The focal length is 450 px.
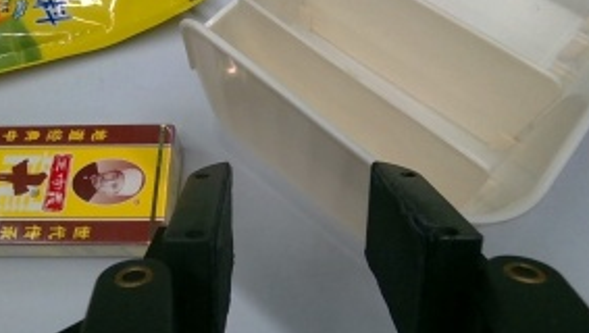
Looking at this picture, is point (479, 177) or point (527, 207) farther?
point (479, 177)

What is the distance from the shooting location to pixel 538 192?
127 millimetres

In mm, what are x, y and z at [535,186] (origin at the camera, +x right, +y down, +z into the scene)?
(66, 5, 129)

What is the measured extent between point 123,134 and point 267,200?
0.249ft

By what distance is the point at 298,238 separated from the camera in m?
0.216

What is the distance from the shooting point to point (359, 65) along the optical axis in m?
0.255

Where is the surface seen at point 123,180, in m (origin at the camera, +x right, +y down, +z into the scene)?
(-0.077, 0.006, 0.198)

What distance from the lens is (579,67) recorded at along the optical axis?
237 millimetres

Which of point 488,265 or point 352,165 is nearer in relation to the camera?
point 488,265

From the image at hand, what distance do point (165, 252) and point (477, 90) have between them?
0.592ft

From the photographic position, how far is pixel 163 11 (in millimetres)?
257

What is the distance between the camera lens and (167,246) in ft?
0.239

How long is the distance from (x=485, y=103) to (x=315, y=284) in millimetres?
114

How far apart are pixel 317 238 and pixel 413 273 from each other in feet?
0.459

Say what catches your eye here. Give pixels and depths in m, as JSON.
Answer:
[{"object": "box", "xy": [32, 190], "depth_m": 0.194}, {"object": "tray", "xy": [404, 73], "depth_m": 0.238}]

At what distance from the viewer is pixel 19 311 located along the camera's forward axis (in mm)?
196

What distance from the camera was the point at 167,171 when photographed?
0.201 metres

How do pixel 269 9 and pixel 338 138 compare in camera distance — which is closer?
pixel 338 138
